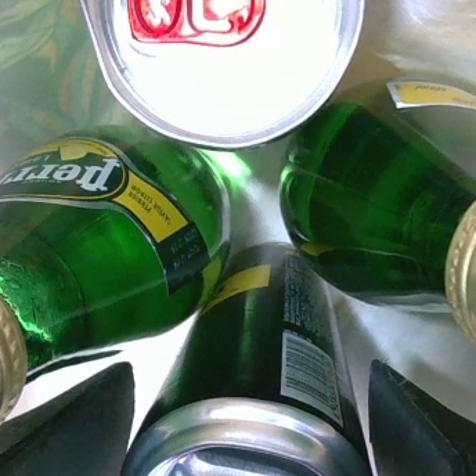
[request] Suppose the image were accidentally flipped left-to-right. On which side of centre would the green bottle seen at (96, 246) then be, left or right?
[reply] right
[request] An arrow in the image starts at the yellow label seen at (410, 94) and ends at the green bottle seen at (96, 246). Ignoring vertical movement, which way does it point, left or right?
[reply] left
